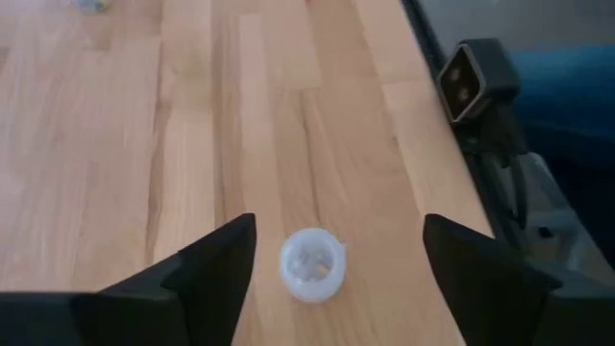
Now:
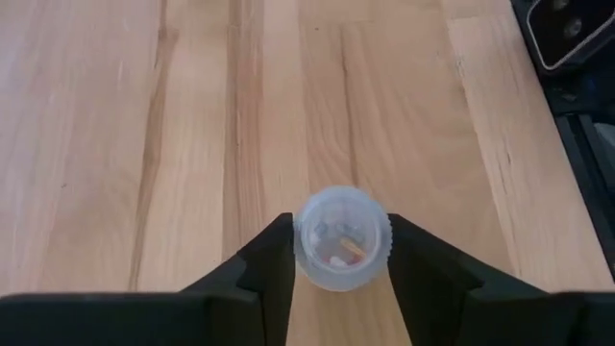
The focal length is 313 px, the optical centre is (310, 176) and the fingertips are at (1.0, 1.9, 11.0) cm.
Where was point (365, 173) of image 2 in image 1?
[325, 208]
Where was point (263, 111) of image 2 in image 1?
[244, 164]
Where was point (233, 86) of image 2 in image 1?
[219, 146]
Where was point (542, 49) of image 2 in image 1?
[449, 106]
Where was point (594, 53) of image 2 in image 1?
[480, 111]
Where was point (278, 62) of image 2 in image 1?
[253, 125]
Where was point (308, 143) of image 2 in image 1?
[281, 189]
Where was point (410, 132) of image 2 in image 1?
[358, 173]
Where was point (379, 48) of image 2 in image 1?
[331, 109]
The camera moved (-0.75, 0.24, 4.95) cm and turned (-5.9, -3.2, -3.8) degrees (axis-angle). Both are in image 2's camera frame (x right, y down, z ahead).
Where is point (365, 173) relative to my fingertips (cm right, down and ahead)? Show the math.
Same point in image 1: (325, 208)
Lens distortion: small
With the camera's turn undone = (325, 208) rotated by (5.9, 3.2, 3.8) degrees = (341, 177)
Shift in x = 341 - 365 = -24 px
Pixels from centre = 341 - 310 = 31 px
Depth = (focal length · move right - pixels from centre · move ahead) / shift = (313 · (-0.75) - 31 · 4.95) / (-24) = (-234.75 - 153.45) / (-24) = -388.2 / (-24) = 16.2 cm
Right of the camera = (x - centre x) · depth / focal length = (365 - 310) · 16.2 / 313 = 2.8 cm
Down from the camera = (y - centre y) · depth / focal length = (173 - 176) · 16.2 / 313 = -0.2 cm
Offset = (right, down, depth) - fingertips = (2.8, -0.2, 16.2) - (1.0, 1.9, 11.0) = (1.8, -2.1, 5.2) cm
Would the fingertips close on that exact spot? no
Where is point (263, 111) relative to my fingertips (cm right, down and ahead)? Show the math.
Same point in image 1: (244, 164)
Lens distortion: small, but the shift is too small to rely on once the turn is undone
Depth by eye ≈ 18.2 cm
Right of the camera = (x - centre x) · depth / focal length = (263 - 310) · 18.2 / 313 = -2.7 cm
Down from the camera = (y - centre y) · depth / focal length = (111 - 176) · 18.2 / 313 = -3.8 cm
Offset = (right, down, depth) - fingertips = (-2.7, -3.8, 18.2) - (1.0, 1.9, 11.0) = (-3.7, -5.7, 7.2) cm
Would the fingertips close on that exact spot? no
